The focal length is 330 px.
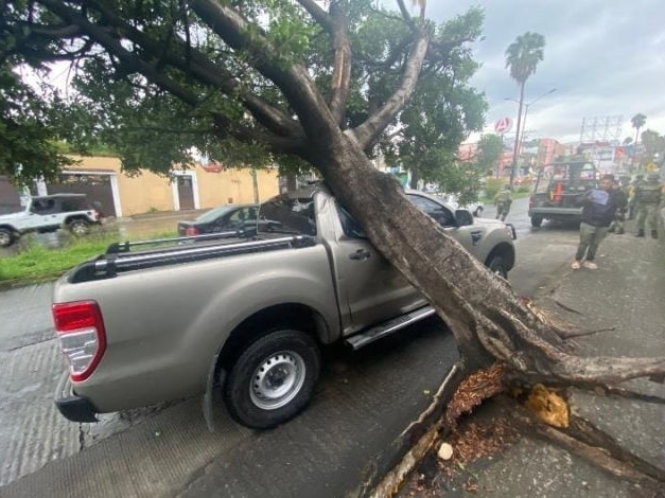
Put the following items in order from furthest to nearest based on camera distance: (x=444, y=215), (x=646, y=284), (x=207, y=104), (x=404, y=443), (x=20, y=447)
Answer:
(x=646, y=284), (x=444, y=215), (x=207, y=104), (x=20, y=447), (x=404, y=443)

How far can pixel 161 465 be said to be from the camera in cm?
226

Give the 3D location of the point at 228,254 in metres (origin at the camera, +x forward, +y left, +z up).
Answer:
(2.44, 0.77, -0.04)

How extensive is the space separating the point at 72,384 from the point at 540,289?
18.8 ft

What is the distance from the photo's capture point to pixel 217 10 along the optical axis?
2.80 m

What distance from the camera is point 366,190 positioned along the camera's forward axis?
3.29 metres

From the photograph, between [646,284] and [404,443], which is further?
[646,284]

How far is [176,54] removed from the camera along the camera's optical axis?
3.27m

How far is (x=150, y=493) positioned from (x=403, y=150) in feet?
23.5

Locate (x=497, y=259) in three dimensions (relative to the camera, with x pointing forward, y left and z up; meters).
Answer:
(4.64, -2.33, -0.14)

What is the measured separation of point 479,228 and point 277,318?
2990 millimetres

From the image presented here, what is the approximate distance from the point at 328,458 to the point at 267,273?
132cm

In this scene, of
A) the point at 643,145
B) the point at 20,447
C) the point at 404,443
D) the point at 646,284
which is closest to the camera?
the point at 404,443

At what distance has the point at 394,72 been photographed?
6157 millimetres

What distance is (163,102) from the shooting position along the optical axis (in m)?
3.94

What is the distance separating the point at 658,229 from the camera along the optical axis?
9399 mm

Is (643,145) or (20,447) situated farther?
(643,145)

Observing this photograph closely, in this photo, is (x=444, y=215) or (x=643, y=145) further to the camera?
(x=643, y=145)

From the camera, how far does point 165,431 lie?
2581 millimetres

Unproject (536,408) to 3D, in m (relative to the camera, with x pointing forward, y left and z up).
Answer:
(2.38, -1.47, -1.15)

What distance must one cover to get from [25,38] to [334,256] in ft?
10.4

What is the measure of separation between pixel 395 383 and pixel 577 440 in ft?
4.38

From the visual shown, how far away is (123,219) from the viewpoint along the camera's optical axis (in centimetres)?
1960
